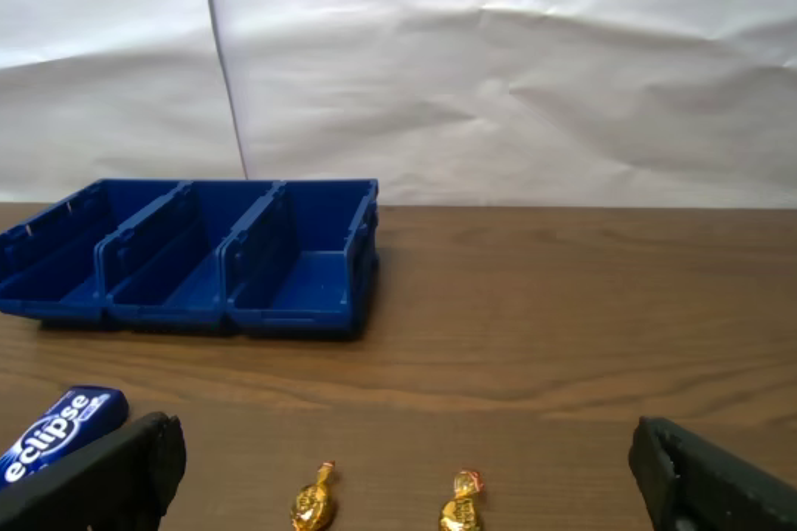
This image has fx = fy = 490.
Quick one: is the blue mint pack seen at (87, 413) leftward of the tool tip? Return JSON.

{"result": true}

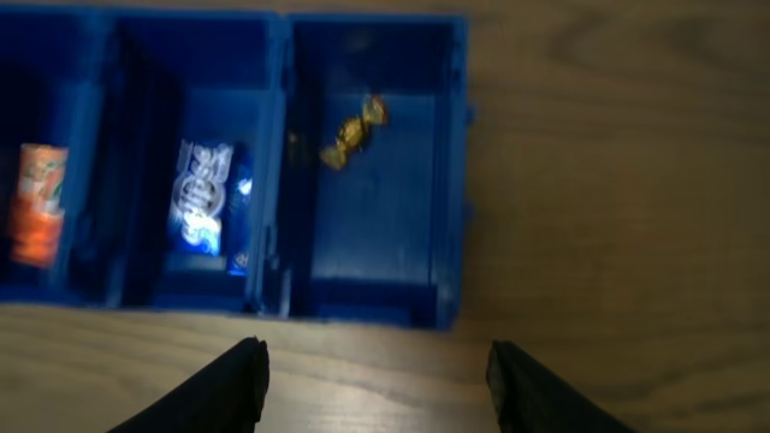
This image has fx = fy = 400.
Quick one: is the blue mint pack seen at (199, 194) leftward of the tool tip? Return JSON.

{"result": true}

